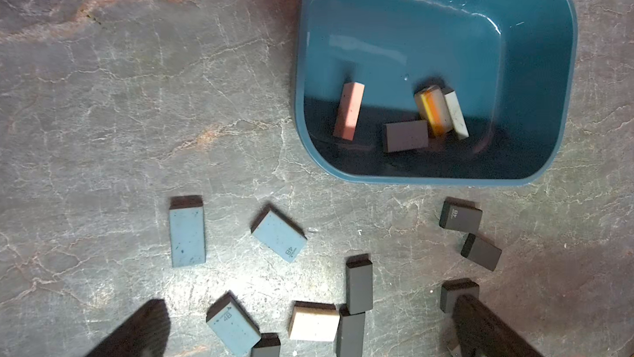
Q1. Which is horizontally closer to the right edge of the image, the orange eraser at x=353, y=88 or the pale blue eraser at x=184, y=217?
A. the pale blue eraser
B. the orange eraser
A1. B

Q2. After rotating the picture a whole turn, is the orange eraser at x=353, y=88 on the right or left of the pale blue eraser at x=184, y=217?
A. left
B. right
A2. B

